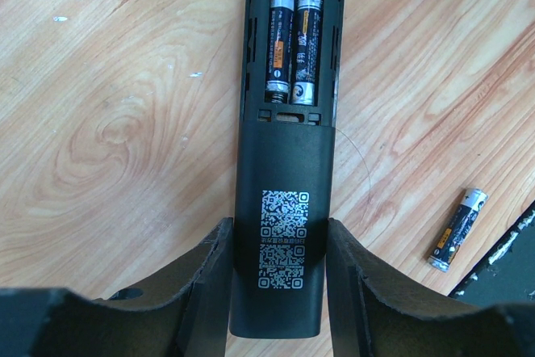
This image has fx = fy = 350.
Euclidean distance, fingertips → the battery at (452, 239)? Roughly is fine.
About 8 cm.
